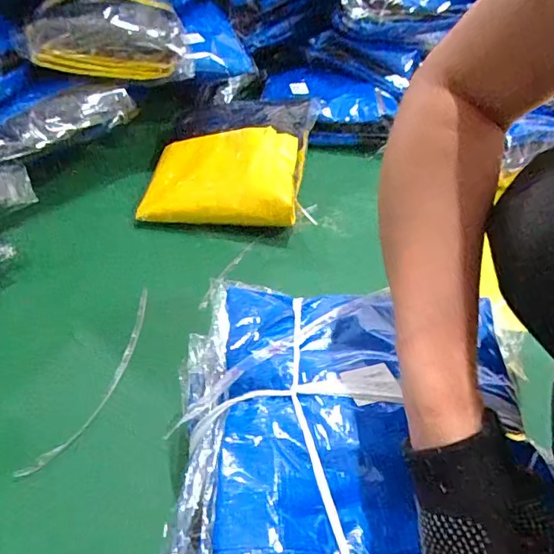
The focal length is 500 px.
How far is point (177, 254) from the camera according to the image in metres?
0.73

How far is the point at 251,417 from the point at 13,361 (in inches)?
15.15

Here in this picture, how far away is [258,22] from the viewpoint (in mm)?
1035

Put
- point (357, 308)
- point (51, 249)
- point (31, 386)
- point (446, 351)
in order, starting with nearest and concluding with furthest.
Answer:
point (446, 351) → point (357, 308) → point (31, 386) → point (51, 249)

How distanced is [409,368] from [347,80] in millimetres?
878

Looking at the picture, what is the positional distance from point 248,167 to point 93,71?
28.8 cm

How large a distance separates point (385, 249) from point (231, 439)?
0.17 metres

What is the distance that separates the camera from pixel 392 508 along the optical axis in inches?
12.13

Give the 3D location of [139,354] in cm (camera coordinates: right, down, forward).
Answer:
(-16.5, 9.3, 58.5)

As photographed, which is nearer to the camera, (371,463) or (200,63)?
(371,463)

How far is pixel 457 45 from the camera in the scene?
12.73 inches

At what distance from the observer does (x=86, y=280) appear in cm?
68.8

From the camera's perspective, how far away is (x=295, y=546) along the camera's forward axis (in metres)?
0.28

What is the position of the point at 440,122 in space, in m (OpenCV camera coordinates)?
(0.100, -0.095, 0.318)

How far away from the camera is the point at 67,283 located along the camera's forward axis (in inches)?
26.92

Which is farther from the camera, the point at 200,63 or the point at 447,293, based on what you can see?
the point at 200,63

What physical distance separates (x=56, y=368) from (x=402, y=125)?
489 millimetres

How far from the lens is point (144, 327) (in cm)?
61.8

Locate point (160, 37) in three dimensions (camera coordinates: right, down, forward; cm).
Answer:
(-18.3, -37.4, 78.8)

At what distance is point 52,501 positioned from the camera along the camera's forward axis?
468mm

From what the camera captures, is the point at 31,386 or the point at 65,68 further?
the point at 65,68

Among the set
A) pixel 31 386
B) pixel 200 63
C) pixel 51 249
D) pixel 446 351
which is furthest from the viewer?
pixel 200 63

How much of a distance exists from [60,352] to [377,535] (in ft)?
1.52
